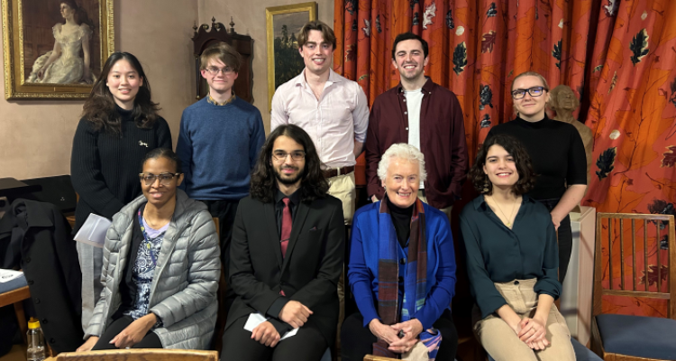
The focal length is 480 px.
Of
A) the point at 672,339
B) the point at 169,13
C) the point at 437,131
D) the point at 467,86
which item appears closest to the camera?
the point at 672,339

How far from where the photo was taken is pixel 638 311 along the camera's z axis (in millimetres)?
2643

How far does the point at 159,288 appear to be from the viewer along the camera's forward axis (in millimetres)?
1827

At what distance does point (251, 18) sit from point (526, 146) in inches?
104

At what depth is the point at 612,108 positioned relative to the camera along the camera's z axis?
248 cm

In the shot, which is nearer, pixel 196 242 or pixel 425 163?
pixel 196 242

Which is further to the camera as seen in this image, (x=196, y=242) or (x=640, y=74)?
(x=640, y=74)

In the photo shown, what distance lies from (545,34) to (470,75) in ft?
1.52

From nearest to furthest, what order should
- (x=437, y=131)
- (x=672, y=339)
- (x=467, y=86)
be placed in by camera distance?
(x=672, y=339), (x=437, y=131), (x=467, y=86)

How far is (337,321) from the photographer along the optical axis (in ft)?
6.23

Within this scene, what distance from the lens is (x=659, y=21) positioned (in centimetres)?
240

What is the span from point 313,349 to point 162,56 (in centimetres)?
295

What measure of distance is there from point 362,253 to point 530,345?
690mm

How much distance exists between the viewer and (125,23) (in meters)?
3.50

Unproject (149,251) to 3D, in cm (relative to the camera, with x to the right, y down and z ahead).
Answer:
(-74, 28, 188)

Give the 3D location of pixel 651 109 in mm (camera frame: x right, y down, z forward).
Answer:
(1594, -360, 2436)

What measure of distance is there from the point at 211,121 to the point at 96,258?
0.76m

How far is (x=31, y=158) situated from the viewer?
3.01 metres

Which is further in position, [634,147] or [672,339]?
[634,147]

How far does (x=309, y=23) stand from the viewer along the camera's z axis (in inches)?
88.2

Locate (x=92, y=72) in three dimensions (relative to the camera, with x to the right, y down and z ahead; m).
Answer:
(-1.68, -0.74, 3.27)

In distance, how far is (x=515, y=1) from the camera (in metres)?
2.75

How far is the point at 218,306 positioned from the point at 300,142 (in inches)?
33.1
